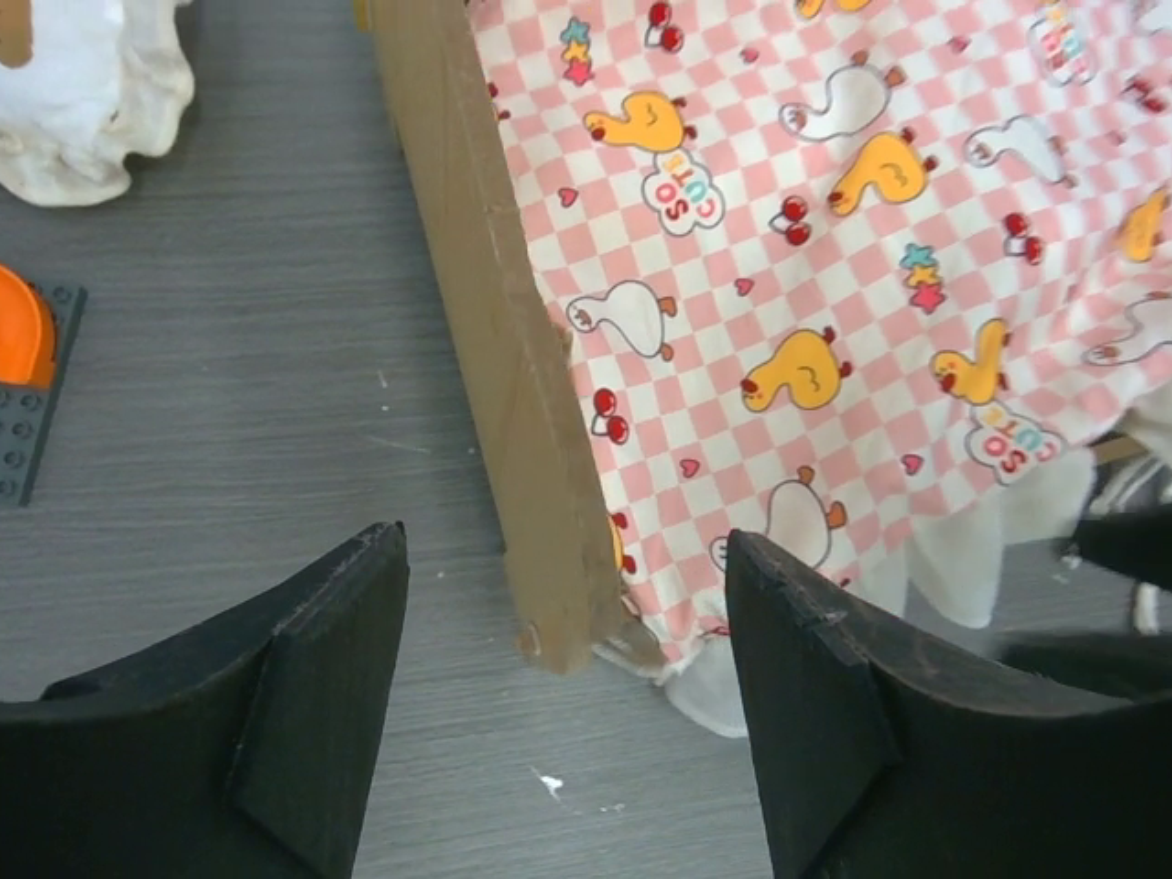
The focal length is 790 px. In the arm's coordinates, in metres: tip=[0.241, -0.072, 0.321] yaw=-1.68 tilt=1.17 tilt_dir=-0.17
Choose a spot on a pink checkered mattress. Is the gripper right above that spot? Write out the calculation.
Pink checkered mattress: pixel (909, 218)
Spot straight below the gripper: (493, 634)
Error right in the image ≈ 0.176 m
Error up in the image ≈ 0.174 m
Image right, in the arm's axes = (cos(yaw), sin(yaw)) = (cos(-1.68), sin(-1.68)) = (-0.109, -0.994)
Image up, in the arm's axes = (-sin(yaw), cos(yaw)) = (0.994, -0.109)
Move = error right * image right + error up * image up = 0.176 * (-0.109, -0.994) + 0.174 * (0.994, -0.109) = (0.154, -0.194) m
Target = tip + move = (0.241, -0.072) + (0.154, -0.194) = (0.395, -0.266) m
Length of the move = sqrt(0.154^2 + (-0.194)^2) = 0.248 m
Lined up (within 0.02 m)? 0.248 >= 0.02, so no
